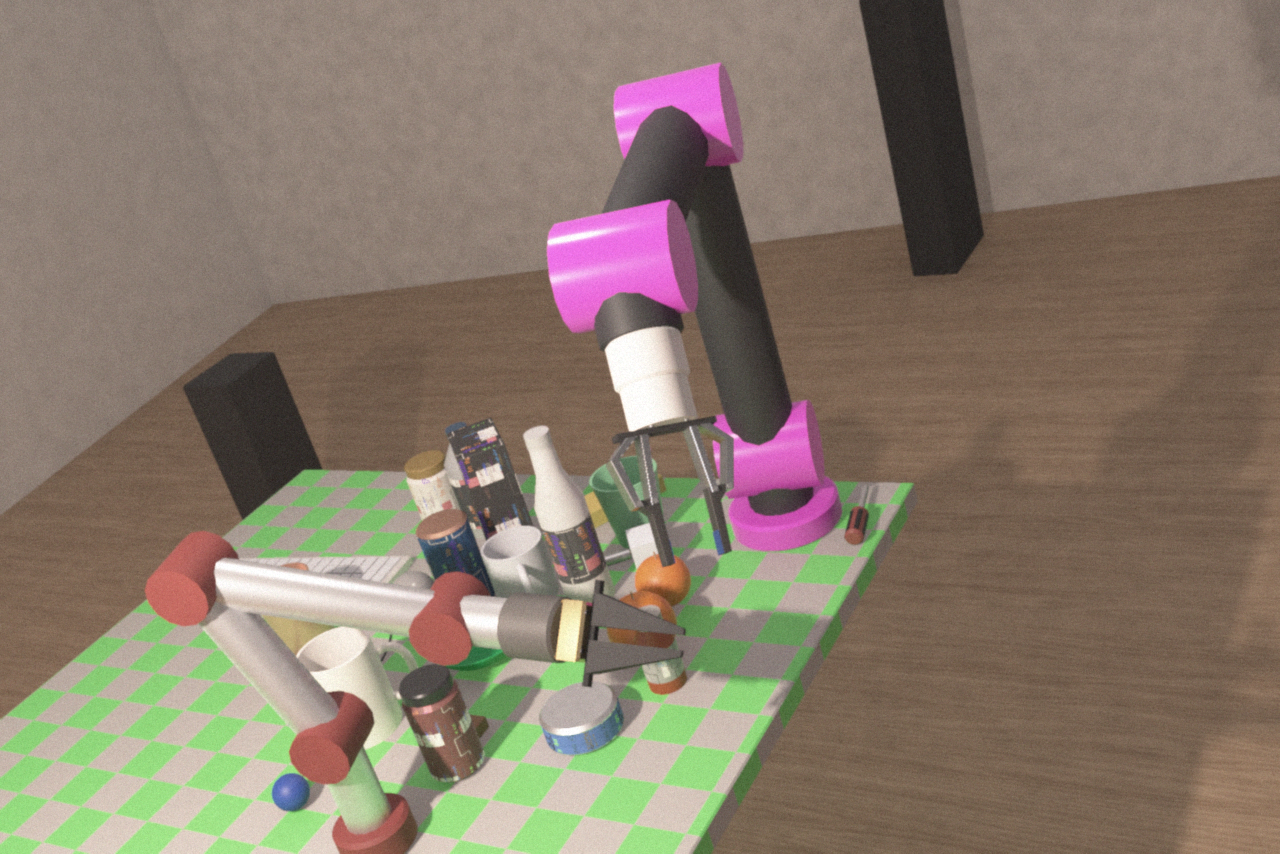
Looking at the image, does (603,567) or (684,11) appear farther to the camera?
(684,11)

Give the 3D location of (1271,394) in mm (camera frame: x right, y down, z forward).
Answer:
(1379, -71, 3107)

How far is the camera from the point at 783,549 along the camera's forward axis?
1.701 meters

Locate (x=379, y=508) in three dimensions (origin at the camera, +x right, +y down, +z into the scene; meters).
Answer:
(-0.386, 0.121, 2.110)

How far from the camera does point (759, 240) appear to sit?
486.0 centimetres

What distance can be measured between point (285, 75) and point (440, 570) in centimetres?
389.2

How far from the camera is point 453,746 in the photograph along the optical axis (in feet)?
4.775

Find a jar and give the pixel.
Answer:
[441,723]

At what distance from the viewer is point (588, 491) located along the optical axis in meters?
1.979

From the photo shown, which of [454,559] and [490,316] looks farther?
[490,316]

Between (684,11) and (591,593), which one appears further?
(684,11)

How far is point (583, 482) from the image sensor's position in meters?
2.008

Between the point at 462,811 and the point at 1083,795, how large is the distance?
1.181 m

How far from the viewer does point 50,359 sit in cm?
471.7

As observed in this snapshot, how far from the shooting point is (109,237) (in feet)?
16.357

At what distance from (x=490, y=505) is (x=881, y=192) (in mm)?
3117

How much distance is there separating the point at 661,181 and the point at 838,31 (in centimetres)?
325.2

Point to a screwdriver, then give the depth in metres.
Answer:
(857,521), 1.676 metres

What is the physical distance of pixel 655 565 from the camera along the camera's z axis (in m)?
1.640
